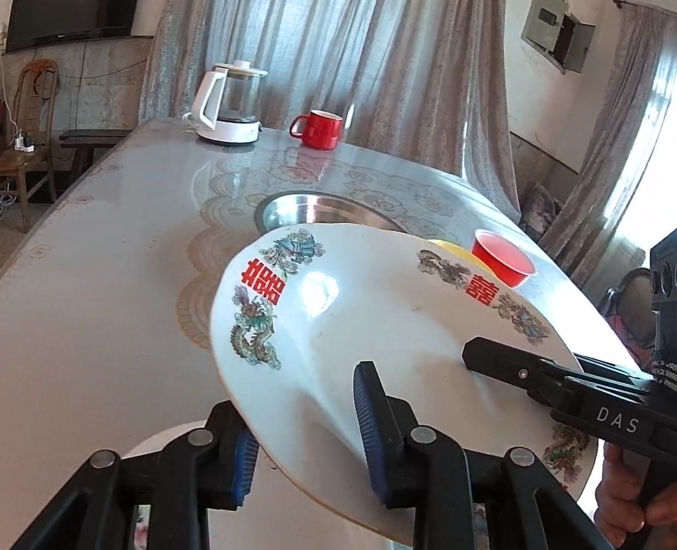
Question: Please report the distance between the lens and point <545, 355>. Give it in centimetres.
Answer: 16.7

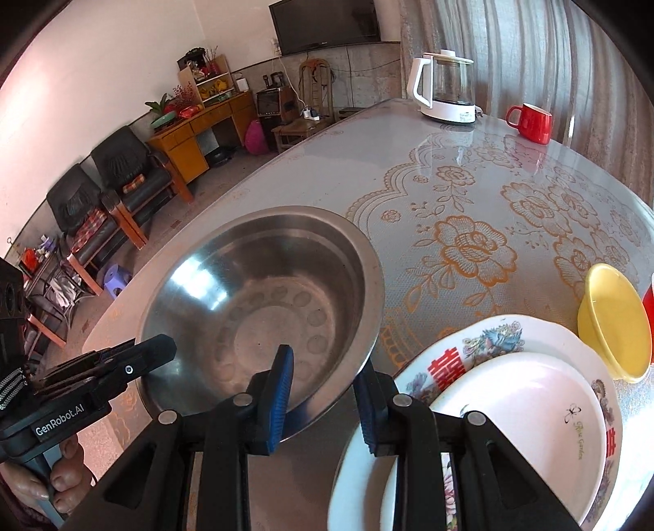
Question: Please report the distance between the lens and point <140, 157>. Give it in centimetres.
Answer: 175.1

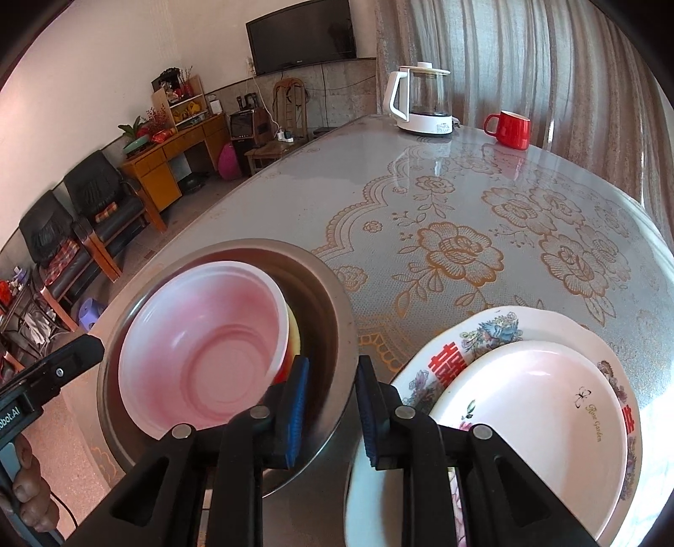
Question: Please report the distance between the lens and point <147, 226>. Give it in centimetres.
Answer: 213.8

